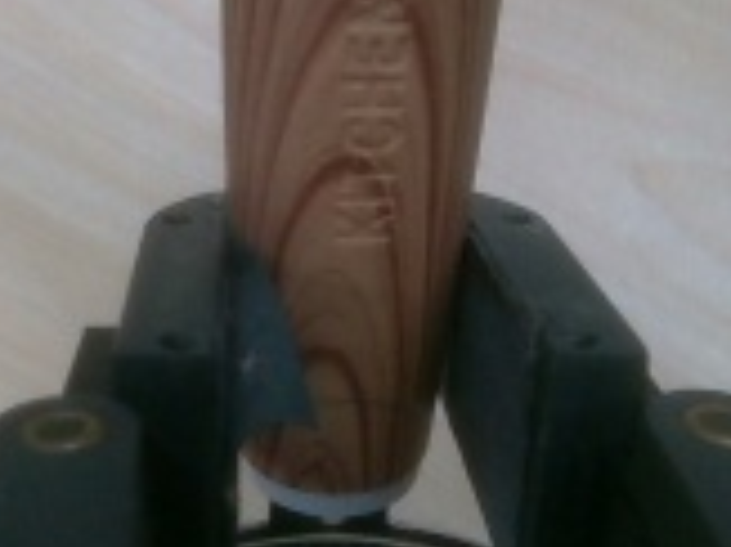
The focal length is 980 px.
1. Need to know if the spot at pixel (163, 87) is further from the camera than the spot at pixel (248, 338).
Yes.
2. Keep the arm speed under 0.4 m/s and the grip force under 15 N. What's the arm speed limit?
0.4 m/s
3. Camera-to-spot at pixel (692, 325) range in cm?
20.2 cm.
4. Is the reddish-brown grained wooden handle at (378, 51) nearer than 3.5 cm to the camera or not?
No.
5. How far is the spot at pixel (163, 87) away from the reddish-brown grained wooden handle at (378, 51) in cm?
12.7 cm.
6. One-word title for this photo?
Handle
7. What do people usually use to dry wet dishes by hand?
A dish towel
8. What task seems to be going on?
The gripper seems to be grasping or about to grasp a wood-grained handle.
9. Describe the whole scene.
A handle with a reddish-brown wood-grain pattern and raised lettering sits between two dark gripper jaws. A blue piece of material is on the left jaw's inner side. The background is a pale, light wood-like surface.
